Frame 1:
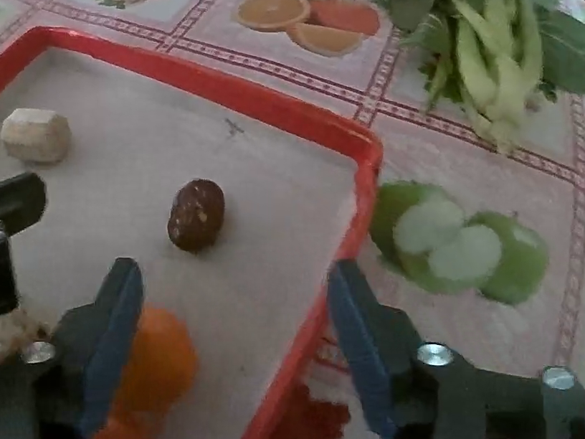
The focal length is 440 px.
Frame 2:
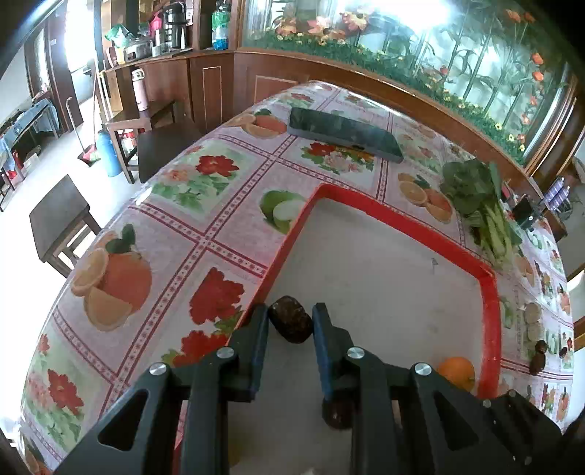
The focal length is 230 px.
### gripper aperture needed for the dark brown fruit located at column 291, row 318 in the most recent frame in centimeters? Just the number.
1.9

